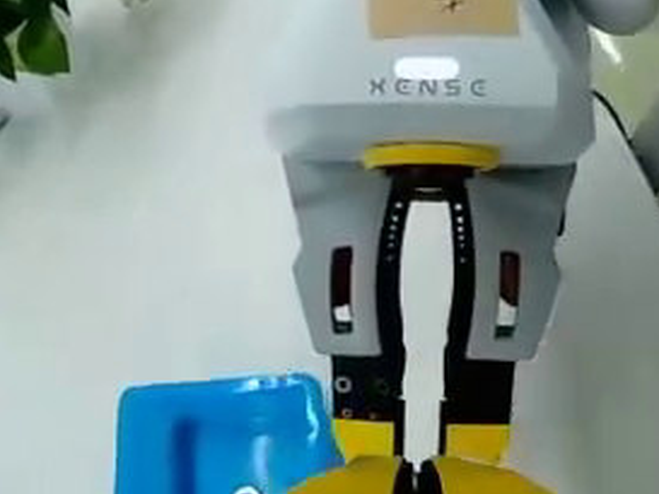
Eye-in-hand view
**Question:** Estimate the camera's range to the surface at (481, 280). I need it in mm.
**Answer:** 148

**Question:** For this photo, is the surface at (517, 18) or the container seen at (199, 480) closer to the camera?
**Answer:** surface at (517, 18)

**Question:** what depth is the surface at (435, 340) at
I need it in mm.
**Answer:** 298

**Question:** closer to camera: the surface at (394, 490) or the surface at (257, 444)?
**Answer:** surface at (394, 490)

